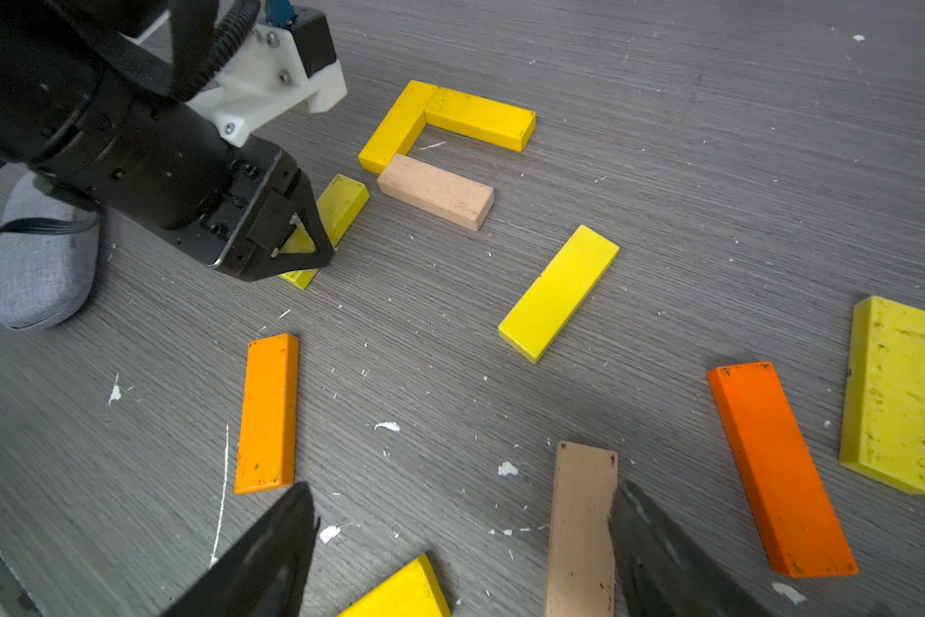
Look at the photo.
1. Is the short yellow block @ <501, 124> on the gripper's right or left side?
right
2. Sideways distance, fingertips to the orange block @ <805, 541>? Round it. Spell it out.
six inches to the right
